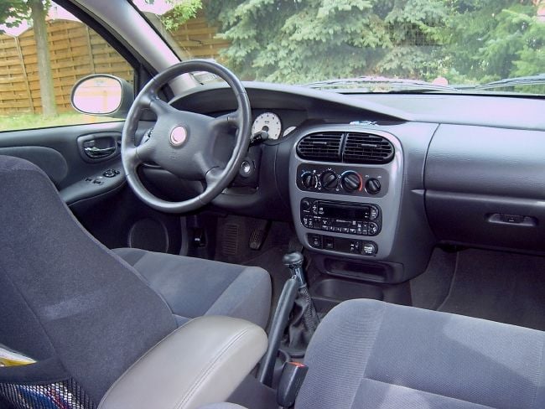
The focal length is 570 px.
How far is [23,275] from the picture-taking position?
36.8 inches

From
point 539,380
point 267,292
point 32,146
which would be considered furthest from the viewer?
point 32,146

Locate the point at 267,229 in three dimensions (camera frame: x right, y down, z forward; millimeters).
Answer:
(-30, 137, 3131)

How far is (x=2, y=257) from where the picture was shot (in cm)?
92

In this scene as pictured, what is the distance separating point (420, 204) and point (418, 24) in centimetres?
70

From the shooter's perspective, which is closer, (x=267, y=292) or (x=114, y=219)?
(x=267, y=292)

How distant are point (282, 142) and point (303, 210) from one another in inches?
12.3

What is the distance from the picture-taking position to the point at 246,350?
1236 mm

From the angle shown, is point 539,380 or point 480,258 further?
point 480,258

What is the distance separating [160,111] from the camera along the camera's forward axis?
2256mm

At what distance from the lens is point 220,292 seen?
1.89m

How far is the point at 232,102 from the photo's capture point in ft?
8.41

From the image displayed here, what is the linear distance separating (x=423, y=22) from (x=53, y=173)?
1.68m

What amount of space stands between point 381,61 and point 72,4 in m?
1.34

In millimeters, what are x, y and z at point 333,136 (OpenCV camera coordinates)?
(231, -260, 2152)

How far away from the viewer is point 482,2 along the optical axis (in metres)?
2.03

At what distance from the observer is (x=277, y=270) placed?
3082 millimetres

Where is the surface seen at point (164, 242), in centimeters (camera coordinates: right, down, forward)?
(-57, 20, 301)

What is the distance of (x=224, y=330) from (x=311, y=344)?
1.23 ft

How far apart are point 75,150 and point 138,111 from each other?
55 centimetres

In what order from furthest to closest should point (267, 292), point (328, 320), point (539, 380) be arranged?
point (267, 292)
point (328, 320)
point (539, 380)

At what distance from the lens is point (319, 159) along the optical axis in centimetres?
220

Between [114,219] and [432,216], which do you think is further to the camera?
[114,219]
